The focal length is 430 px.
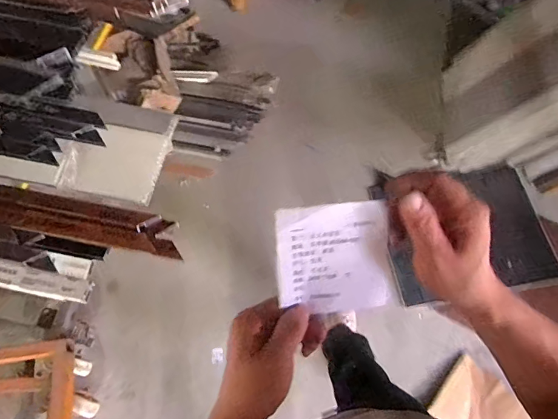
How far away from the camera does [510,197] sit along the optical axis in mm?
1764

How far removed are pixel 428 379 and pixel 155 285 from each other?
3.447 feet

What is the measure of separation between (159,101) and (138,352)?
36.02 inches

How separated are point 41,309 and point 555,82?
6.660 feet

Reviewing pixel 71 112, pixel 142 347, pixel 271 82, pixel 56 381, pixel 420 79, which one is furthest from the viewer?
pixel 420 79

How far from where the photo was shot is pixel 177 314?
63.52 inches

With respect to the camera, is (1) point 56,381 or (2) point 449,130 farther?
(2) point 449,130

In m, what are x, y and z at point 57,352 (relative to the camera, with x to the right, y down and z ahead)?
(-0.638, 0.411, 1.224)

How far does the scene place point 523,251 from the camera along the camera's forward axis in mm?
1754

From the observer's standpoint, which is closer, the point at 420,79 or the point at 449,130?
the point at 449,130

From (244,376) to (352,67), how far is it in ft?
7.11

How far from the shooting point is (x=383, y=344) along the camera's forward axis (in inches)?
61.31

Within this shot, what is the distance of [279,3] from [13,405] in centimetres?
231.0

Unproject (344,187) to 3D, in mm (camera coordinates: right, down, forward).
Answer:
(260, -86, 1694)

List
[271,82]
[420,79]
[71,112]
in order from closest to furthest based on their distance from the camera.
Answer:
[71,112] < [271,82] < [420,79]

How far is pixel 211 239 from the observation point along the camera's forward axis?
168.3 cm

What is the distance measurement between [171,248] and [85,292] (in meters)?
0.30

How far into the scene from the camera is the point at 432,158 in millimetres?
1917

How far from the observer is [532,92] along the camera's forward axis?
166.9 cm

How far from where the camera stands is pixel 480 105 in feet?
6.03

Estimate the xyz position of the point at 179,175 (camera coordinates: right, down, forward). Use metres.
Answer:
(-0.376, -0.130, 1.610)

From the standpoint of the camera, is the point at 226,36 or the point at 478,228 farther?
the point at 226,36

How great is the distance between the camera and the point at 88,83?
4.236 feet
